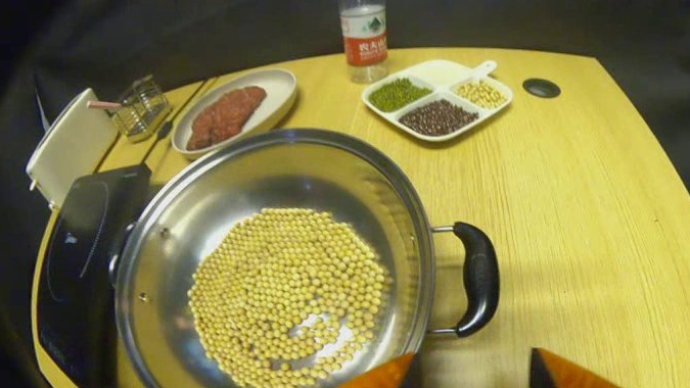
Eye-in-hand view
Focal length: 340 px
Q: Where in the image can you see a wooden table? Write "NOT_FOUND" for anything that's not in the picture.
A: (x=622, y=256)
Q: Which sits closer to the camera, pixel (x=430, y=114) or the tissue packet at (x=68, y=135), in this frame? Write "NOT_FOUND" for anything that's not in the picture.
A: NOT_FOUND
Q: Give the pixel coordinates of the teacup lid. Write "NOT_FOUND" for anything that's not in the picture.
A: NOT_FOUND
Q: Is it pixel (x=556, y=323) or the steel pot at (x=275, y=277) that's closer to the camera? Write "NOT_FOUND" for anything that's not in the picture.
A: Pixel (x=556, y=323).
